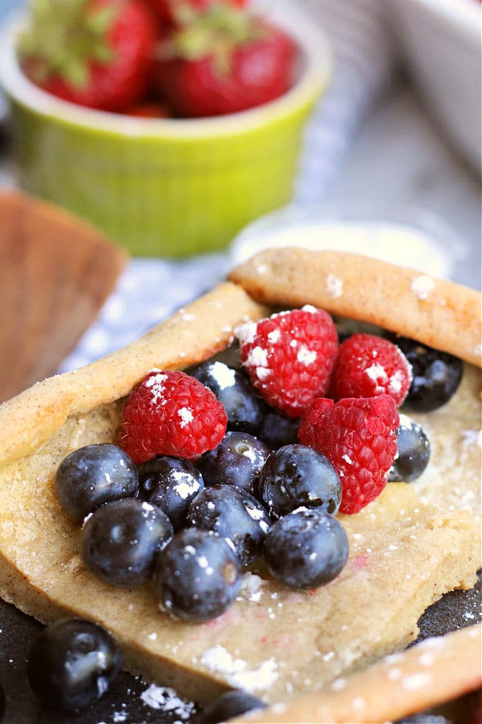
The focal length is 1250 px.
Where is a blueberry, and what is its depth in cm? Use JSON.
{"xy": [73, 663], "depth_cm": 19.6}
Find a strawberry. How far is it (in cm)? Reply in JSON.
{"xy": [223, 63], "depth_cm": 37.5}
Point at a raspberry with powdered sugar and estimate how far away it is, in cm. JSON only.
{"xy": [290, 357], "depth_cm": 23.3}
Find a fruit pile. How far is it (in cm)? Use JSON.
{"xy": [252, 459], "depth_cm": 22.2}
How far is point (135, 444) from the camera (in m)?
0.222
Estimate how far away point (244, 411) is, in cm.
23.3
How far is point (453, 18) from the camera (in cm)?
34.5
